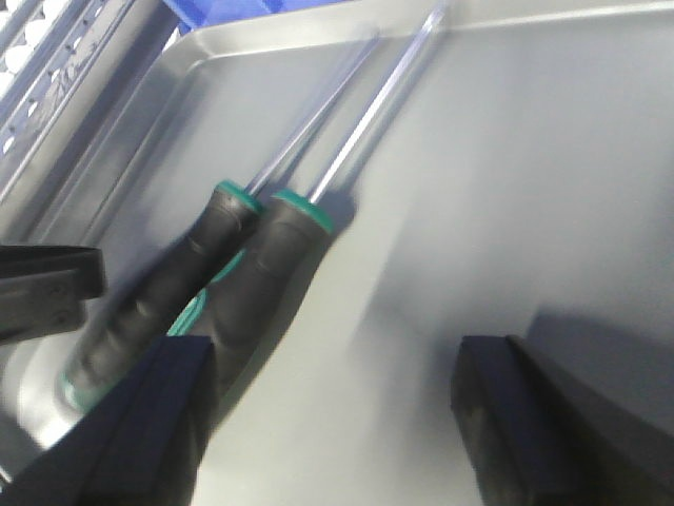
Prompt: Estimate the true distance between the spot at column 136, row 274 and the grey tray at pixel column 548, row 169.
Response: 20.6 centimeters

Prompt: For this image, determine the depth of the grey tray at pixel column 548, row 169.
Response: 18.0 centimeters

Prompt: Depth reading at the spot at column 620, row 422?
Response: 7.8 centimeters

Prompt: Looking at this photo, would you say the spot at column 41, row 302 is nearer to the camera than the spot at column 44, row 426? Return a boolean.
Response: true

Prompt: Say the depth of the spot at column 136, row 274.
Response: 27.4 centimeters

